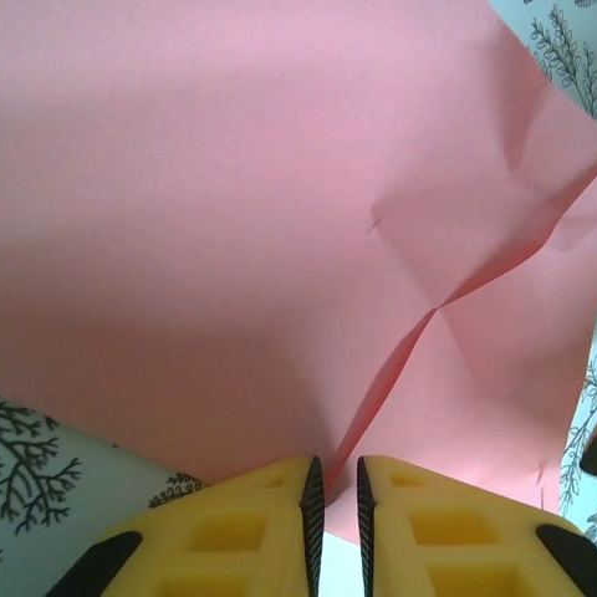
The up/down move of the end effector in its own frame that lines it up with the pink paper @ (240,235) is 1.8 in up.
The forward offset of the pink paper @ (240,235) from the gripper's fingertips along the gripper's axis is 0.4 in.
The lateral correction needed for the pink paper @ (240,235) is to the left.
